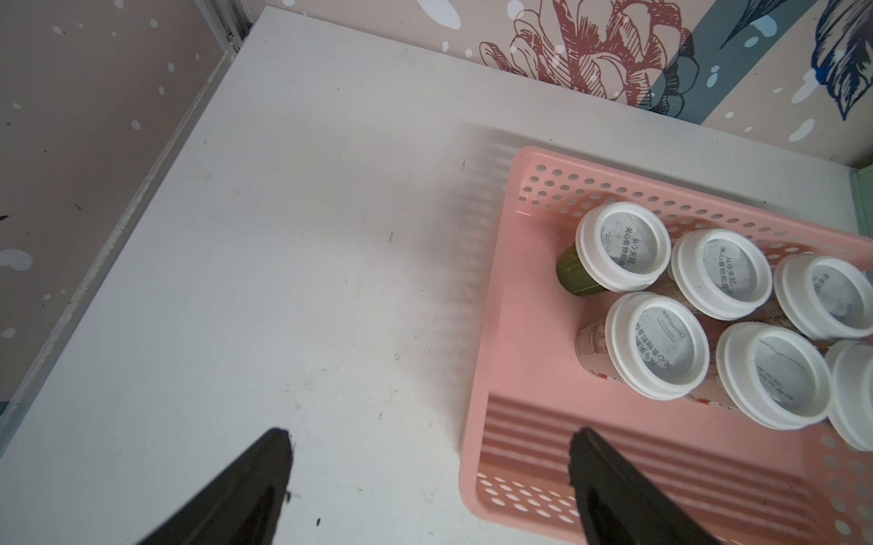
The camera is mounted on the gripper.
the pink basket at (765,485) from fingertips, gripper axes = 297 millimeters to the right / 198 millimeters down / 98 millimeters forward
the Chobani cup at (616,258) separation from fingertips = 220 millimeters
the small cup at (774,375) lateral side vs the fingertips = right
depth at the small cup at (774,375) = 222 millimeters
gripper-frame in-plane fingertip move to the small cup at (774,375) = 250 millimeters to the right / 79 millimeters down
